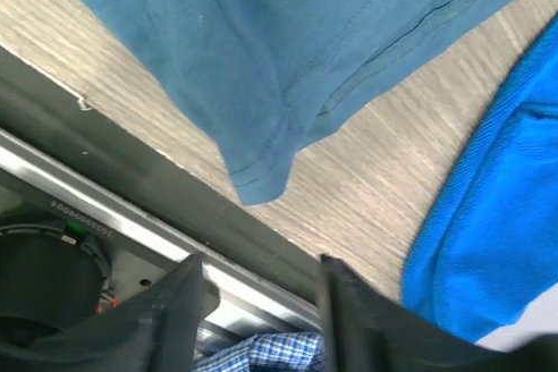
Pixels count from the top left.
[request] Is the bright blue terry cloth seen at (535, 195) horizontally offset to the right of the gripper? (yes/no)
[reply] yes
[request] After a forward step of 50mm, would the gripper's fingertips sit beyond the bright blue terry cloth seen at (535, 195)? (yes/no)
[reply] no
